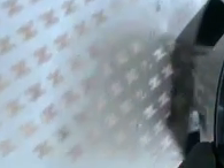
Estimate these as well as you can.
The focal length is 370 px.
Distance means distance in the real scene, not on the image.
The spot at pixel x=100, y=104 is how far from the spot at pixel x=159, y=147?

Taking depth into account, the spot at pixel x=159, y=147 and the spot at pixel x=100, y=104 are 4.6 cm apart.

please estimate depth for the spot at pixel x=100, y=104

From the lens, the spot at pixel x=100, y=104 is about 18.7 cm away.

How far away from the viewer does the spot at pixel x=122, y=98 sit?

The depth of the spot at pixel x=122, y=98 is 19.4 cm.

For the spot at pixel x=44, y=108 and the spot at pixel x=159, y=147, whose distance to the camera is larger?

Comparing how far the spot at pixel x=44, y=108 and the spot at pixel x=159, y=147 are from the camera, the farther is the spot at pixel x=159, y=147.

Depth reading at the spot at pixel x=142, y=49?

From the viewpoint of this photo, the spot at pixel x=142, y=49 is 20.0 cm away.

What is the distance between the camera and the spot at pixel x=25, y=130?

The distance between the lens and the spot at pixel x=25, y=130 is 16.8 cm.

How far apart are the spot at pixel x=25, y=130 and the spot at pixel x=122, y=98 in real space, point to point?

A straight line from the spot at pixel x=25, y=130 to the spot at pixel x=122, y=98 would be 5.0 cm long.

